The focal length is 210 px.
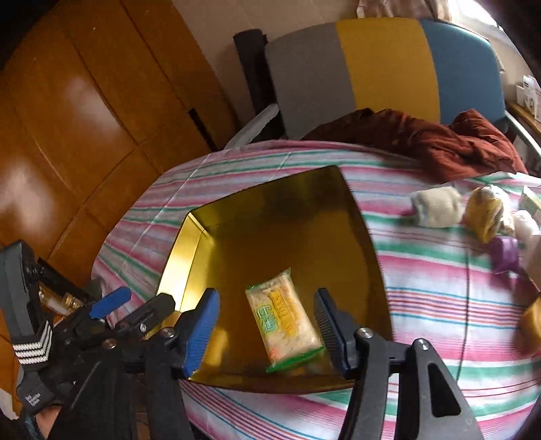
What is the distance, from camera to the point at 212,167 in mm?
587

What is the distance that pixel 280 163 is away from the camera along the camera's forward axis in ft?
1.45

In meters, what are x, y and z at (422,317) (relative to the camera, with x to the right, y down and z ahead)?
(0.162, 0.083, 0.157)

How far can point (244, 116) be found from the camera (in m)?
1.31

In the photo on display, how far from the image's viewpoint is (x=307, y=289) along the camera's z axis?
23.7 cm

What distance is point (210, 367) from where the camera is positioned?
0.21 m

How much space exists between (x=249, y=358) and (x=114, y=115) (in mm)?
1055

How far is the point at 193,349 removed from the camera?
7.3cm

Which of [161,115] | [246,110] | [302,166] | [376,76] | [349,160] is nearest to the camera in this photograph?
[349,160]

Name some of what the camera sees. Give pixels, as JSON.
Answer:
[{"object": "glossy orange wooden cabinet", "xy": [78, 112]}]

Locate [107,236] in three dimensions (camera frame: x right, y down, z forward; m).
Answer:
(-0.695, -0.001, 0.718)

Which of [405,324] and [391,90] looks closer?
[405,324]

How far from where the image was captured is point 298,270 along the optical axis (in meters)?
0.26

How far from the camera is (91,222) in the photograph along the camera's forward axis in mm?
642

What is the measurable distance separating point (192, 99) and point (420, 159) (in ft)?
3.98

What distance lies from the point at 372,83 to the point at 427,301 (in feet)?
2.74

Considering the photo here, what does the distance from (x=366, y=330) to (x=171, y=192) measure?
2.150ft

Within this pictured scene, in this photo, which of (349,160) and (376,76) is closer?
(349,160)
